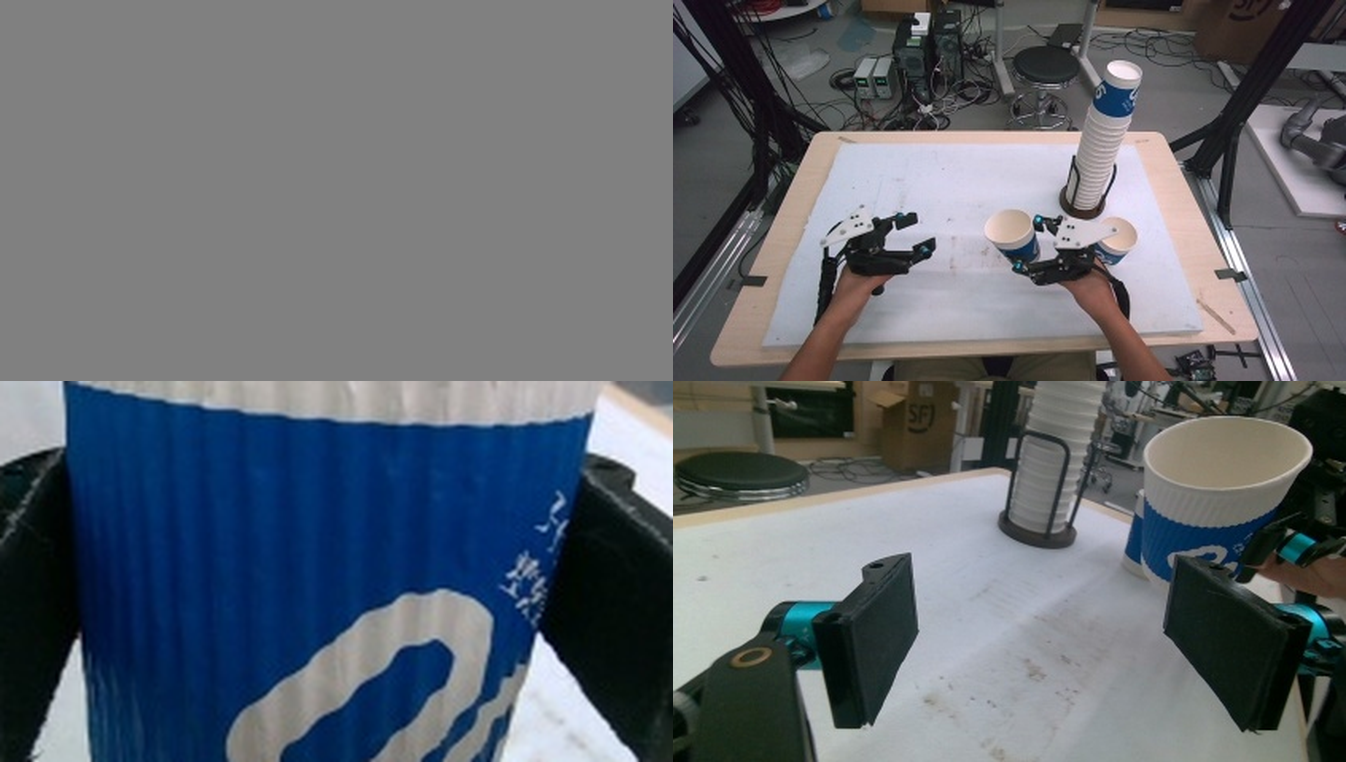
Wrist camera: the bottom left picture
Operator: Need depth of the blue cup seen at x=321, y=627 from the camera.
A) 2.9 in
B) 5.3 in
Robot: A
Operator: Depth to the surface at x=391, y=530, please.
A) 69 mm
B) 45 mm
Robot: A
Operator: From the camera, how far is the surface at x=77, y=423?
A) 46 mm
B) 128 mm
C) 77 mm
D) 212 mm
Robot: C
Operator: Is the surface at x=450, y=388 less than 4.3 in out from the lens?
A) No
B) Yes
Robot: B
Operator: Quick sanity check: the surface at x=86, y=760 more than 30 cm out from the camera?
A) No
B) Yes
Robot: A
